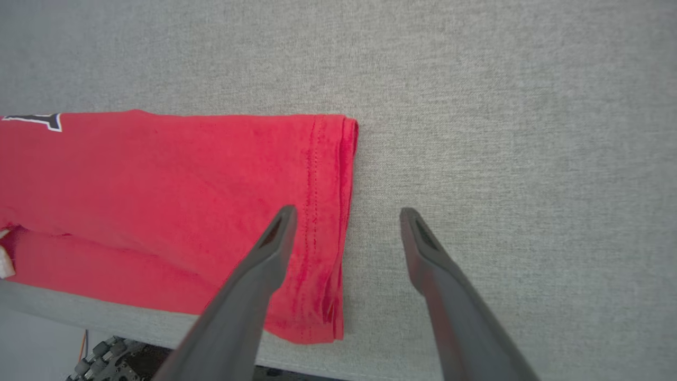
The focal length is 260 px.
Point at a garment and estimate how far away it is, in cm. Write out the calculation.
Position in the image: (144, 193)
Endpoints: (173, 310), (179, 116)
Size in the image = √((179 - 173)² + (310 - 116)²) = 194 px
Real size ≈ 12.6 cm
Depth = focal length × real size / size in the image = 260 × 12.6 / 194 = 16.9 cm
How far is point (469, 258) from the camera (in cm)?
13.4
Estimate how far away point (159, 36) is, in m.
0.184
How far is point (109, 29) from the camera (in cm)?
19.8
